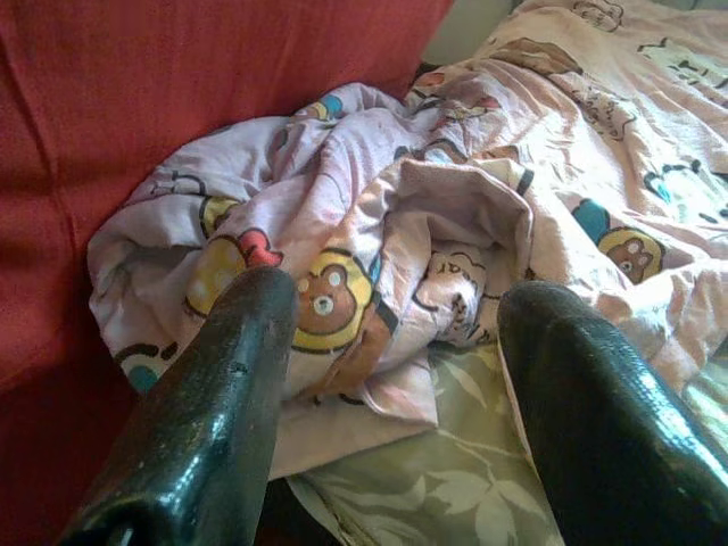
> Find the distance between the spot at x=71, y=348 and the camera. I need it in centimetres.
Roughly 39.0 cm.
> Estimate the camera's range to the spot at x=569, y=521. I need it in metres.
About 0.074 m.
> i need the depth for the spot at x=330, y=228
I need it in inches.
Maybe 13.8 in.
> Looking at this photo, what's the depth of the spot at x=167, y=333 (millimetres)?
The camera is 373 mm from the spot at x=167, y=333.
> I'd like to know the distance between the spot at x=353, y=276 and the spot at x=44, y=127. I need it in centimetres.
I'd say 20.9 cm.
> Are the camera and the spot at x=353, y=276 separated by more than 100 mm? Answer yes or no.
Yes
